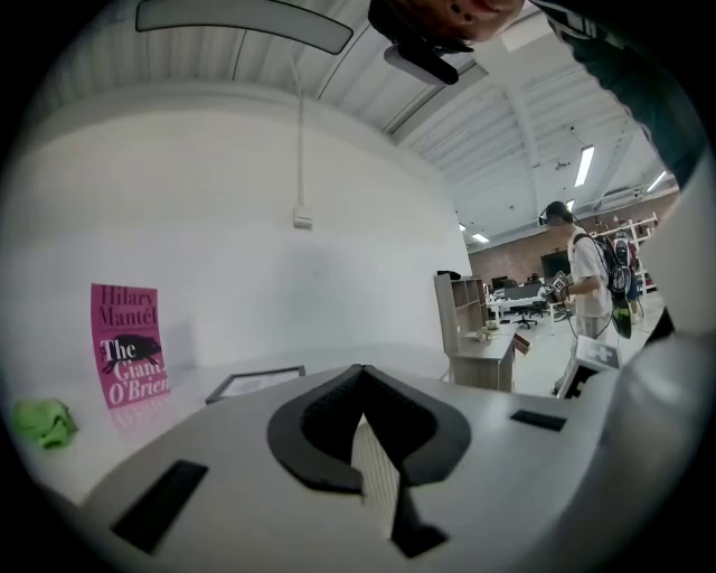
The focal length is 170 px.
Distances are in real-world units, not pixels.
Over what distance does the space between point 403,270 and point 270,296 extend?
2.478 ft

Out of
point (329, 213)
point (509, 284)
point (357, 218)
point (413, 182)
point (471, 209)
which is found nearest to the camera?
point (329, 213)

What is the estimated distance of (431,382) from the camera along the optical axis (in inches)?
3.20

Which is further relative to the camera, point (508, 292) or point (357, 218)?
point (508, 292)

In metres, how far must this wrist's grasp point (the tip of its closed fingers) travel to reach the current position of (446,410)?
0.062

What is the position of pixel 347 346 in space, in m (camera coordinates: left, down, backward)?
(0.042, 0.271, -0.719)

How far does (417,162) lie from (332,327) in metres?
1.914

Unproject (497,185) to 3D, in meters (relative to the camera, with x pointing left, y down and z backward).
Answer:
(-2.283, -1.630, -2.038)

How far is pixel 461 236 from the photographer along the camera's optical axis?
1746 millimetres

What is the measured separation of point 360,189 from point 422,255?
62.3 centimetres

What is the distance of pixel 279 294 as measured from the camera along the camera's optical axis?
614mm

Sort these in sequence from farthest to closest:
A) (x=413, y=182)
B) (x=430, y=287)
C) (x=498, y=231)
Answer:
(x=498, y=231)
(x=413, y=182)
(x=430, y=287)

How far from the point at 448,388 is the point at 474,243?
5997 millimetres

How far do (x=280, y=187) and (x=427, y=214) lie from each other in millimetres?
1209

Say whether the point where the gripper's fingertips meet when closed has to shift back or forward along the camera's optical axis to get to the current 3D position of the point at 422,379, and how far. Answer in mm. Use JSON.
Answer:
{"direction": "back", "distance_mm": 25}

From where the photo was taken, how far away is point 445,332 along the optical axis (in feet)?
3.617

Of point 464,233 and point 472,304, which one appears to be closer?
point 472,304

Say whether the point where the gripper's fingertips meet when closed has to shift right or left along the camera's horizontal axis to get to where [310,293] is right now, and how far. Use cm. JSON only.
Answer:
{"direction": "left", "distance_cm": 20.0}

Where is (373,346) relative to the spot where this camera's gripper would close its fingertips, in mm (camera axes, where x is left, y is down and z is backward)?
(-70, 244, -679)

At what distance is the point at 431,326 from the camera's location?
42.00 inches

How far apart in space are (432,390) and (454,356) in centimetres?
121.8

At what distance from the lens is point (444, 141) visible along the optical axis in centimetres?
141.3

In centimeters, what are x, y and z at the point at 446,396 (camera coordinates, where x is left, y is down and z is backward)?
(-4.2, 5.3, -6.6)

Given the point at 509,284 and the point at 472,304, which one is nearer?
the point at 472,304

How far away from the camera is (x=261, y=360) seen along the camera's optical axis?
529mm

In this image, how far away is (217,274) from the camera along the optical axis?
50.6 centimetres

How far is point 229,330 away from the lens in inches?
19.51
